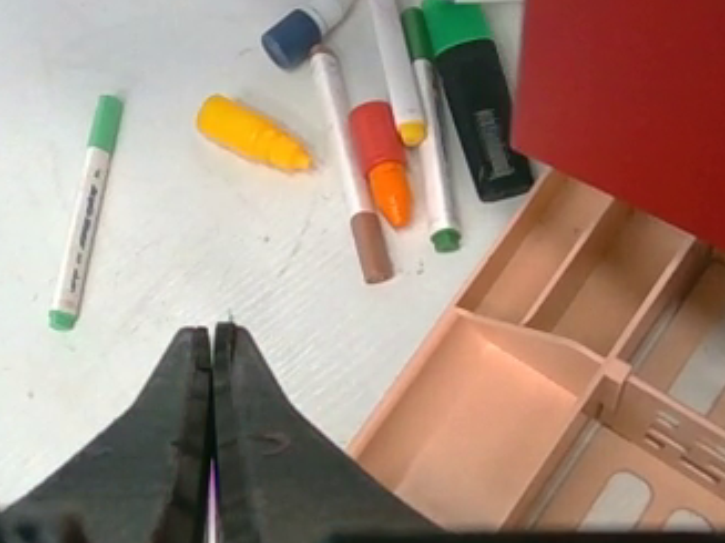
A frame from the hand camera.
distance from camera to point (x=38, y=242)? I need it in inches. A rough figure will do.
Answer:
About 18 inches.
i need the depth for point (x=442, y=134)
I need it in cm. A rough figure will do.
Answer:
About 43 centimeters.
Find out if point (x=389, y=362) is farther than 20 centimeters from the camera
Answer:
Yes.
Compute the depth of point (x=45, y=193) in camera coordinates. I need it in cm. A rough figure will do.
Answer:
About 47 centimeters.
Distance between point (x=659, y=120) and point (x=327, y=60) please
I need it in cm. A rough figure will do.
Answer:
About 24 centimeters.
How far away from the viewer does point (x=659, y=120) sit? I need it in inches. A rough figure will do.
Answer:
About 10 inches.
